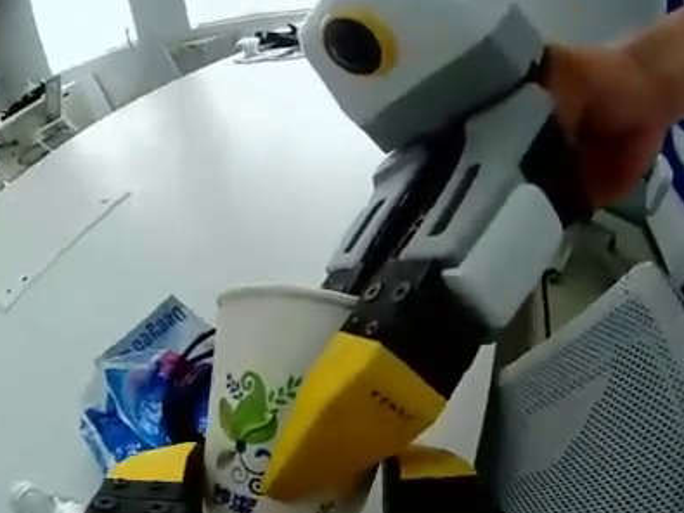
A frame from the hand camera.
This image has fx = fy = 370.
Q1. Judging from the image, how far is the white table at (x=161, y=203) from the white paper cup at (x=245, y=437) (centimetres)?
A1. 49.5

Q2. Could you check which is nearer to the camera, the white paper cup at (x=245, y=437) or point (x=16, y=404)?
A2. white paper cup at (x=245, y=437)

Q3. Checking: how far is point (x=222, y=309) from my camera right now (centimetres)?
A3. 9.6

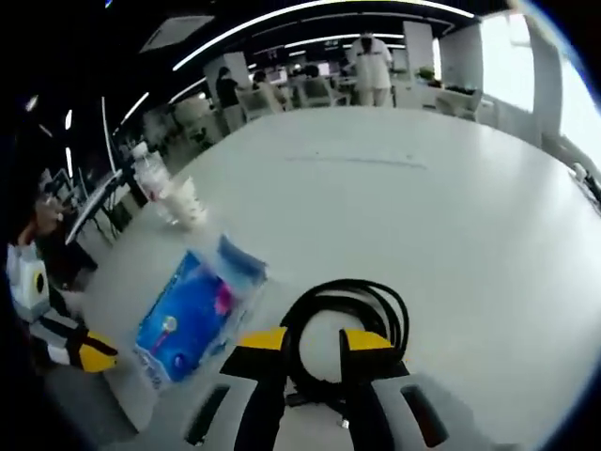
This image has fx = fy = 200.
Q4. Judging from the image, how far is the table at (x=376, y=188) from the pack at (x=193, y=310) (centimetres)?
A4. 29.5

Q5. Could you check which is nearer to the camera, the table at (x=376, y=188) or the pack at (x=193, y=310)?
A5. pack

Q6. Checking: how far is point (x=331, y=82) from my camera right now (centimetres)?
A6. 214.2

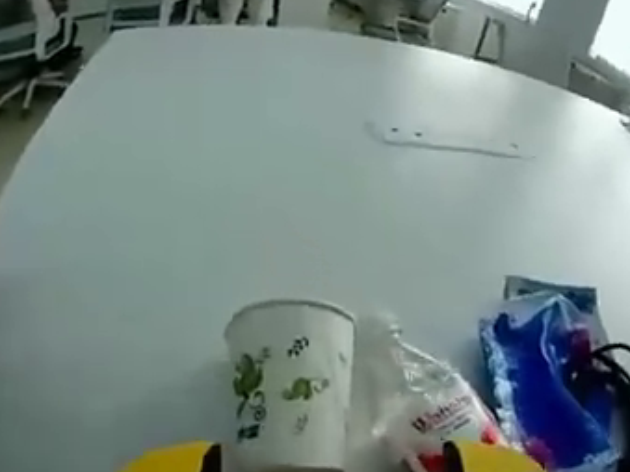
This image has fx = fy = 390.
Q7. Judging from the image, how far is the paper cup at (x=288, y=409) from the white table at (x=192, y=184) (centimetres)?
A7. 25.5

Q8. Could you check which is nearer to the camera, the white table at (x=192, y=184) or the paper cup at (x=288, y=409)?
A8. paper cup

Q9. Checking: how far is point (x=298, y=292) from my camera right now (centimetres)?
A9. 28.0

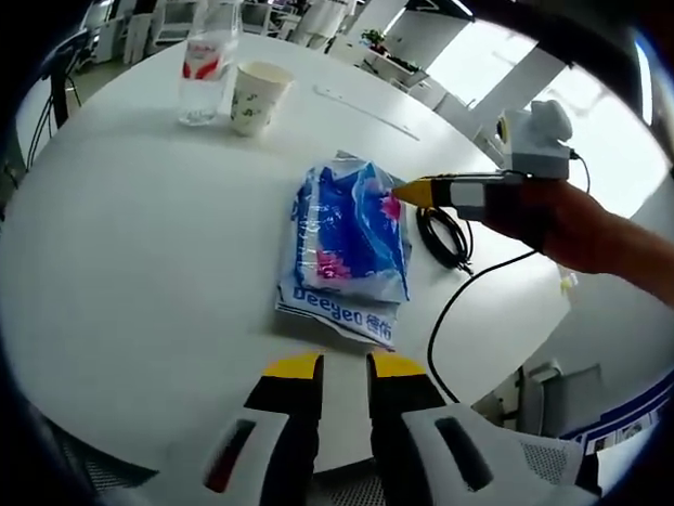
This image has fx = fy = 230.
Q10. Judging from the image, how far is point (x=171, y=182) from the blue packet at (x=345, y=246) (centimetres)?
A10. 17.2

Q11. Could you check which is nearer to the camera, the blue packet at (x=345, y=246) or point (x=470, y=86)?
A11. blue packet at (x=345, y=246)

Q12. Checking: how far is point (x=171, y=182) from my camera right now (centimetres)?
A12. 16.2

